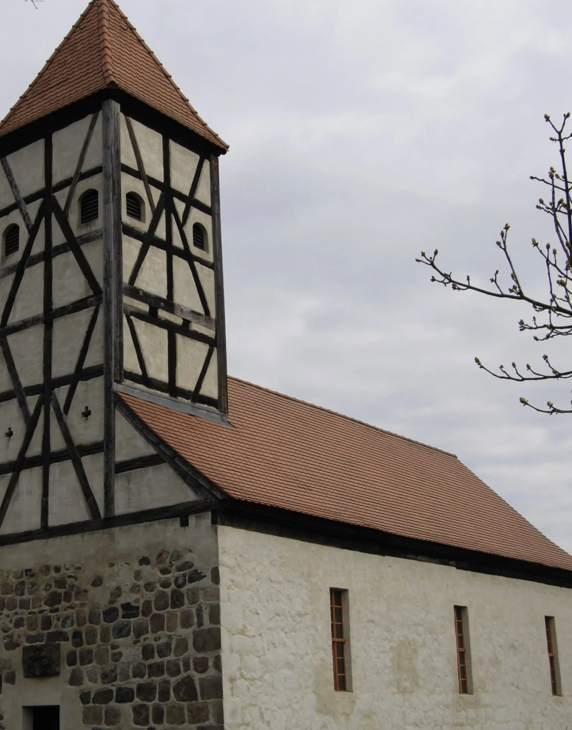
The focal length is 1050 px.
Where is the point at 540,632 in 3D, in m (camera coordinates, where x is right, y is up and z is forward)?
(5.26, -5.52, 21.93)

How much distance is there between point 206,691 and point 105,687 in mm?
1874

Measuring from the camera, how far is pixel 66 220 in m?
17.1

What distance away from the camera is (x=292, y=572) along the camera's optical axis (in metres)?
15.3

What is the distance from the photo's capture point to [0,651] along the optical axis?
1601 centimetres

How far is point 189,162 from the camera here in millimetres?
18488

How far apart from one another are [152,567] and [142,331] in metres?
3.90

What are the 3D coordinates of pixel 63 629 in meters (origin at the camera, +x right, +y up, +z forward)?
(-3.22, -3.84, 15.23)

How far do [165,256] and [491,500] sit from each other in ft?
39.3

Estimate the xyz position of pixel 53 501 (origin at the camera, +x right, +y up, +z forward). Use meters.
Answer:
(-3.54, -2.08, 15.96)

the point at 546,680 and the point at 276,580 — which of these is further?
the point at 546,680

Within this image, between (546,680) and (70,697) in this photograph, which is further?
(546,680)

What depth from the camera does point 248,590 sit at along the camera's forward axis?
1425cm

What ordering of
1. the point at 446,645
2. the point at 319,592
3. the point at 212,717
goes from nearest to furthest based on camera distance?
the point at 212,717 < the point at 319,592 < the point at 446,645

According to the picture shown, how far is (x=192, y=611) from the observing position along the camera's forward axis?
45.4 feet

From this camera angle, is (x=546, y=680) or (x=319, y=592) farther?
(x=546, y=680)

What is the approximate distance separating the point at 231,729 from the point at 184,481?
10.7ft

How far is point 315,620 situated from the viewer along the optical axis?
609 inches

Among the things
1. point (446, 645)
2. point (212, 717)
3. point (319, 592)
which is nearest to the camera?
point (212, 717)

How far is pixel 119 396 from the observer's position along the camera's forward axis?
15.5m

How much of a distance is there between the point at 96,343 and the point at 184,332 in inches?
68.0

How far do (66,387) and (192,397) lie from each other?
2110 mm

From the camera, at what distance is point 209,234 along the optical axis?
18464mm
